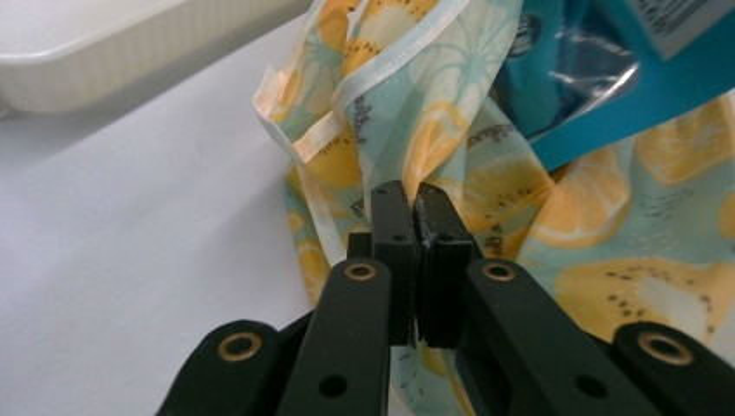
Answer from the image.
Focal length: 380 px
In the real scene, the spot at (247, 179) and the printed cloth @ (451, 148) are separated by 11.6 cm, point to point.
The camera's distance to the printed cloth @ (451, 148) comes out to 10.5 cm.
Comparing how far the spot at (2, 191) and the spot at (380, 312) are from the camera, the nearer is the spot at (380, 312).
